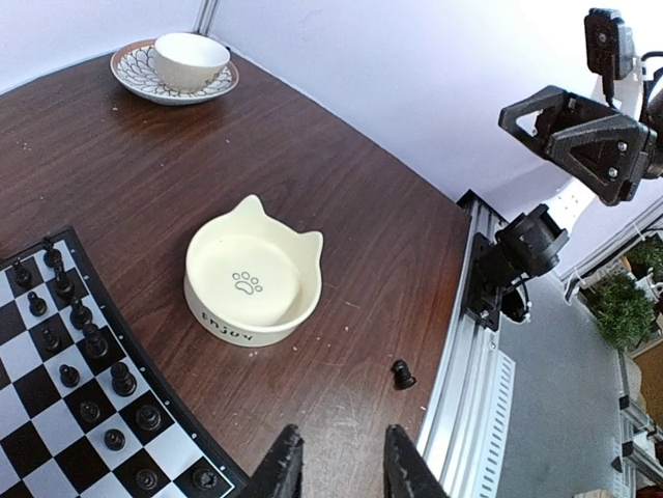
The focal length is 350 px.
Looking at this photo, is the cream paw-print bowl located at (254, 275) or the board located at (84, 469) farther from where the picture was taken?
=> The more distant is the cream paw-print bowl.
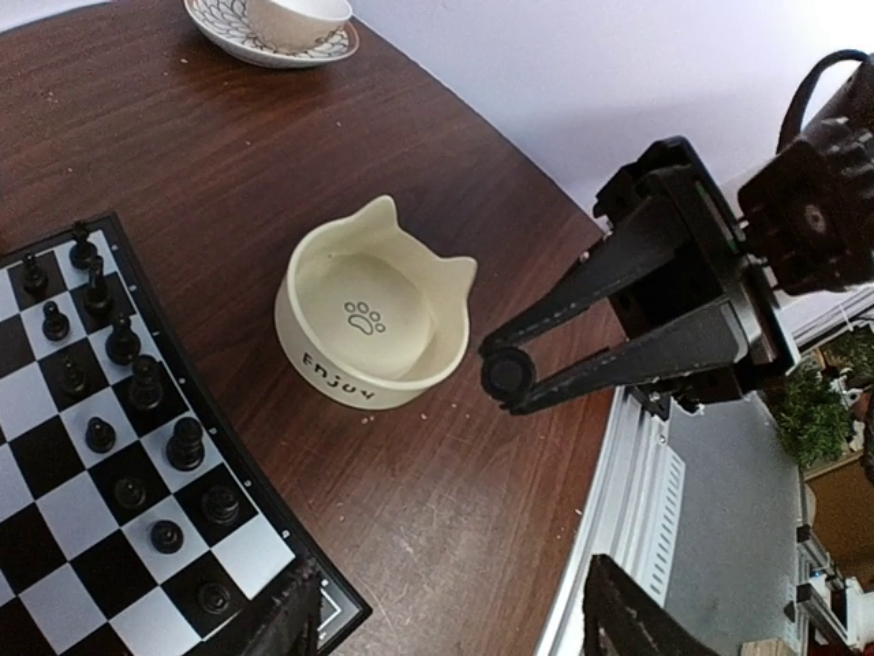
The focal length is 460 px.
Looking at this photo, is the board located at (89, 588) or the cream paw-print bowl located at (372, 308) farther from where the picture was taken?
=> The more distant is the cream paw-print bowl.
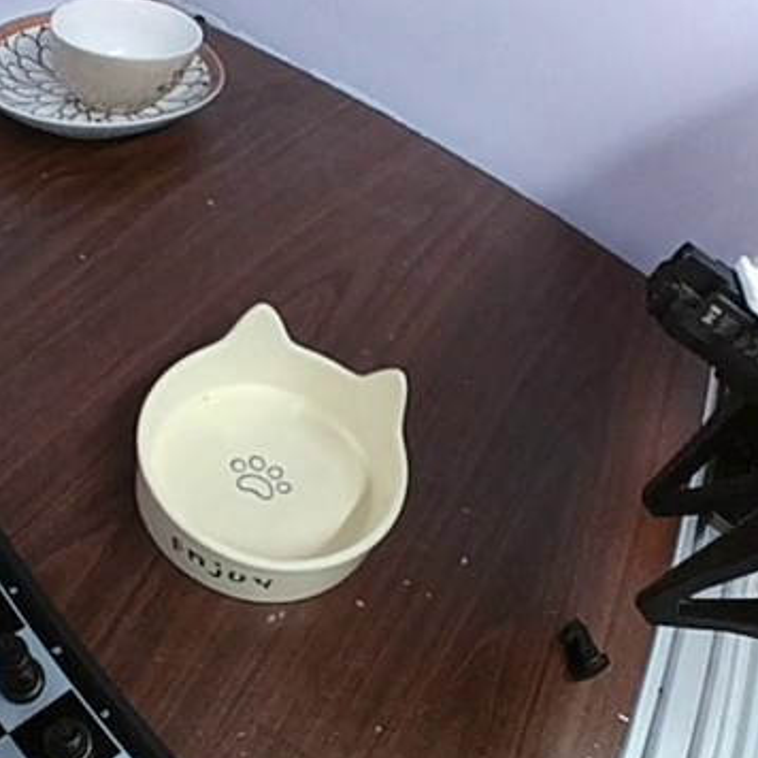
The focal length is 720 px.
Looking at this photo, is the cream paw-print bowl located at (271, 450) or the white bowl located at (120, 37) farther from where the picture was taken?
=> The more distant is the white bowl.
